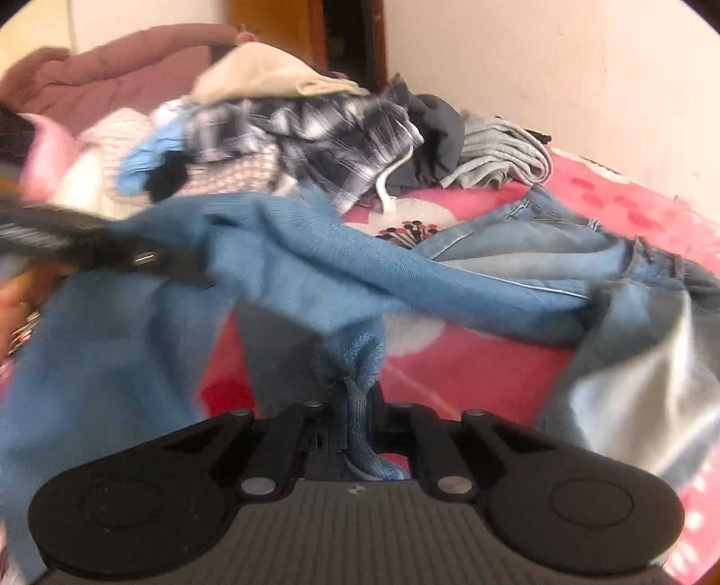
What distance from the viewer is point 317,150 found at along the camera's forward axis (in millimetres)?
354

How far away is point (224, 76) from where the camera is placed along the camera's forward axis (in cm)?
34.7

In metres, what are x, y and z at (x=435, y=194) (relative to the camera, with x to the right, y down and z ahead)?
(0.093, -0.134, 0.379)

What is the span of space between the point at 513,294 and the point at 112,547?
0.734 ft

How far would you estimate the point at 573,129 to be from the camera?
112.8 cm

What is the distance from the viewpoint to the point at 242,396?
17.1 cm

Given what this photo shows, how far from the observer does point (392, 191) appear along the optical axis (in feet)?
1.22

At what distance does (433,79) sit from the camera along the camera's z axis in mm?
1526

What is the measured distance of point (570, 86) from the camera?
101.4 centimetres

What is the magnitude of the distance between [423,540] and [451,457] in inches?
0.99

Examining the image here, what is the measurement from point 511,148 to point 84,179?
0.56 metres

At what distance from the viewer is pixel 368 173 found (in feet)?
1.16

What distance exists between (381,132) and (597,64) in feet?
4.44

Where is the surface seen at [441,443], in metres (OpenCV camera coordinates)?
(0.020, 0.032, 0.073)

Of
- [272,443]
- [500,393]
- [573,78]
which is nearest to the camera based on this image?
[272,443]

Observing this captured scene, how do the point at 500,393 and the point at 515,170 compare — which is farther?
the point at 515,170

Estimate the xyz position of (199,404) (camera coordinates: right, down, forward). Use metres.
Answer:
(-0.087, 0.053, 0.168)

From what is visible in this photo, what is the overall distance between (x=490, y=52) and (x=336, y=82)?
57.14 inches

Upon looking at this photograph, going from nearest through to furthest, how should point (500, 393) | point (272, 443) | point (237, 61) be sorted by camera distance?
point (272, 443) < point (500, 393) < point (237, 61)

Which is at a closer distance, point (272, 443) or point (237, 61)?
point (272, 443)

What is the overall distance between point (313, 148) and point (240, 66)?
179mm

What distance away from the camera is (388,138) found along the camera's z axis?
0.34 m

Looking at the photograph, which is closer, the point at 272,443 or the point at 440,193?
the point at 272,443
